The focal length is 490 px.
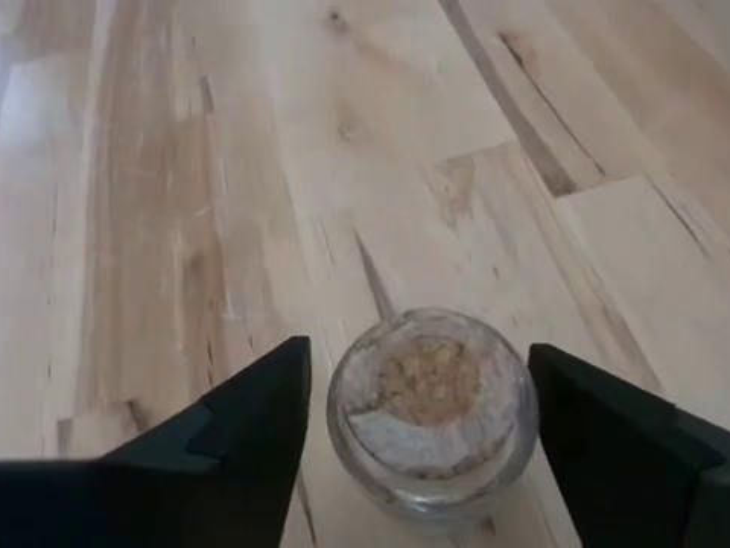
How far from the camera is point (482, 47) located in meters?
0.218

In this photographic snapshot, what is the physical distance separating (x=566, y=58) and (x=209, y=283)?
17.3 cm

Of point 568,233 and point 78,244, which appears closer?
point 568,233

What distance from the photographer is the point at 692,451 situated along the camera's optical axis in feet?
0.199

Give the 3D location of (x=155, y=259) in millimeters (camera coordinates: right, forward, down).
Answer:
(-77, 184, -5)

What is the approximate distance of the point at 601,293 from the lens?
15.1 centimetres

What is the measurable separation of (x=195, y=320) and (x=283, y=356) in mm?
85

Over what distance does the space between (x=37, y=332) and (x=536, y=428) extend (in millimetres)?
171

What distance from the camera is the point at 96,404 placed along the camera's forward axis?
0.158m

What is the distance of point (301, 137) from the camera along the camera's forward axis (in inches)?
8.12

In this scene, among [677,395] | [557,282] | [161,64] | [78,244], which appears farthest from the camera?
[161,64]

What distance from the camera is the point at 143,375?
0.160m

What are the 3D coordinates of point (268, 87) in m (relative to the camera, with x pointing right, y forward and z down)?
(-0.044, 0.227, -0.085)

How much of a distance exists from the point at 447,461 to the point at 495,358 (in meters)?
0.021

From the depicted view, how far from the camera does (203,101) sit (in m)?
0.228

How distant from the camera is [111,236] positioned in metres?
0.194

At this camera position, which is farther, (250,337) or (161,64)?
(161,64)

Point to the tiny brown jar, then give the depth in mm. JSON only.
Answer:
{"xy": [428, 399], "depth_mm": 90}
